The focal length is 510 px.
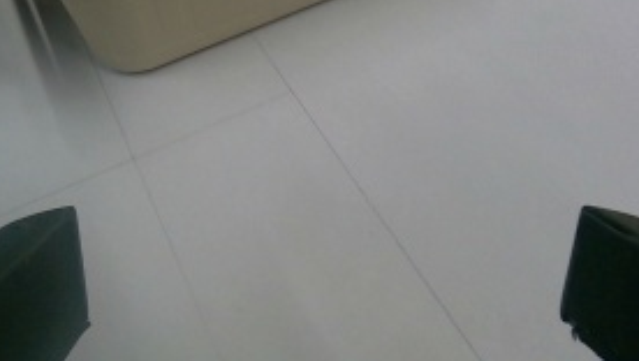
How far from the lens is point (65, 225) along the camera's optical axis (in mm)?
80

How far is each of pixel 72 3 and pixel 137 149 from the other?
78 mm

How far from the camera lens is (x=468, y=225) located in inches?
9.28

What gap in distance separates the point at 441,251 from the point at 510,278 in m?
0.03

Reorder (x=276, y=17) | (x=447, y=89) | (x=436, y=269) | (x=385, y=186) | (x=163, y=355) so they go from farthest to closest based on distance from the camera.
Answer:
(x=276, y=17) > (x=447, y=89) > (x=385, y=186) > (x=436, y=269) > (x=163, y=355)

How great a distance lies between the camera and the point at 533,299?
0.22 metres

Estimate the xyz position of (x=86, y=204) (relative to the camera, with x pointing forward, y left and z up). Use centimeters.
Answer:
(24.0, 11.5, -1.2)

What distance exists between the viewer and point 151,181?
9.76 inches

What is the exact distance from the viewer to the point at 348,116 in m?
0.27

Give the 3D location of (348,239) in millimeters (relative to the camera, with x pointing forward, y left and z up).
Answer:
(231, -13, -27)

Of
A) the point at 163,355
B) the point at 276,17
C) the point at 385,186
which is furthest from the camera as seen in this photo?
the point at 276,17

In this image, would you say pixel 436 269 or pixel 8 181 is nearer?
pixel 436 269

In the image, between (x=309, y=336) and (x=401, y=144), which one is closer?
(x=309, y=336)

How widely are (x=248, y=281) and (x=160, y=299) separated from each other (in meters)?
0.04

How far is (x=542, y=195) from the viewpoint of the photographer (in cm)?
24.4

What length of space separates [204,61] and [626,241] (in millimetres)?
251

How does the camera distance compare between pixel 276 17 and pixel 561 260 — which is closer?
pixel 561 260

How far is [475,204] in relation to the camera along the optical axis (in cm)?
24.1

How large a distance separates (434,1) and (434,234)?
159 millimetres

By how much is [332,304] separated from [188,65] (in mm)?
162

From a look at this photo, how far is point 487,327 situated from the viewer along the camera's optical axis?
0.691 ft

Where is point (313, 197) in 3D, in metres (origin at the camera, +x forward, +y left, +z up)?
(0.243, 0.003, -0.008)

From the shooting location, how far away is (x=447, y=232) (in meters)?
0.23
